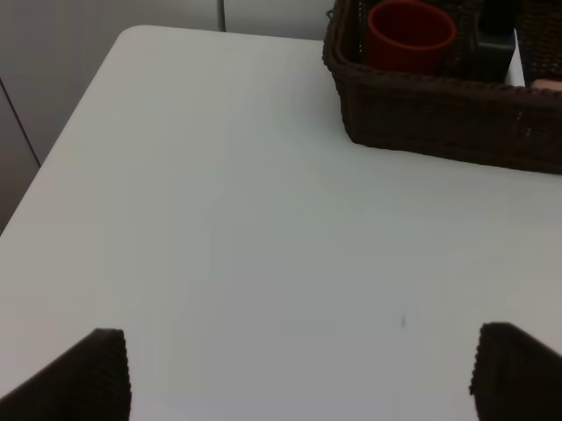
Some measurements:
> Based on this wrist cam shot, is the dark basket seen at (445,116) left of where the TCP is now? True or false?
false
> Distance from the jaw tips to the dark basket seen at (445,116) along the approach axis (centimeters)?
36.3 cm along the approach axis.
